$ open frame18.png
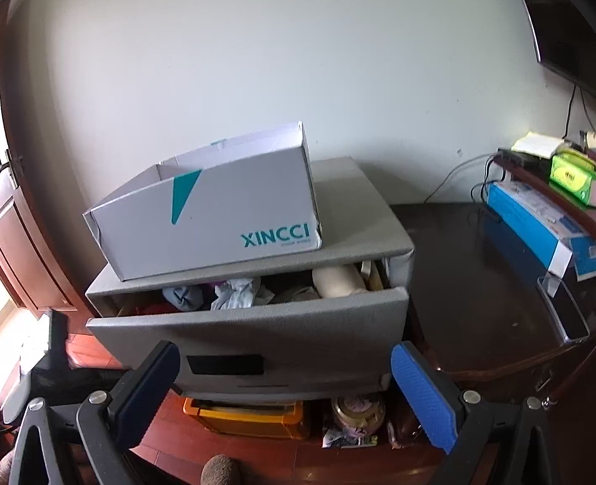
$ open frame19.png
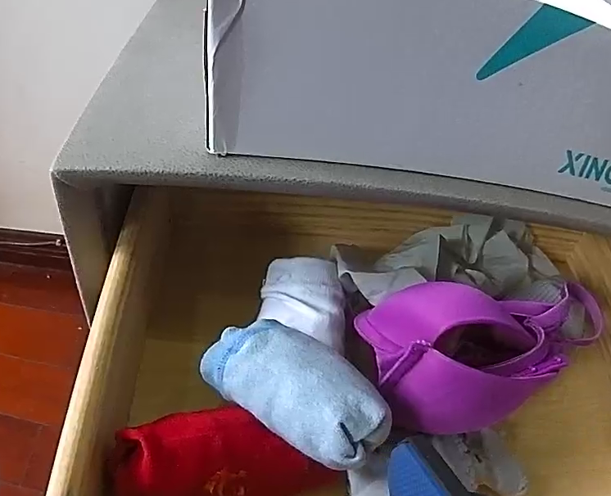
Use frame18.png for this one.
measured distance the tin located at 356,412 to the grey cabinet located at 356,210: 479mm.
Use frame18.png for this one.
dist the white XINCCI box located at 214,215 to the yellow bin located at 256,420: 539mm.
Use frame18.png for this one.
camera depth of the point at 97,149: 642mm.
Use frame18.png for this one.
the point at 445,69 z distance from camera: 483mm.
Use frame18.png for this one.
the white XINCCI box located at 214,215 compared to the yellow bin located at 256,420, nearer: The white XINCCI box.
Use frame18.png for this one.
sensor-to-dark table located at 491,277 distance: 395mm.
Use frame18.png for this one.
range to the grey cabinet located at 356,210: 363mm.
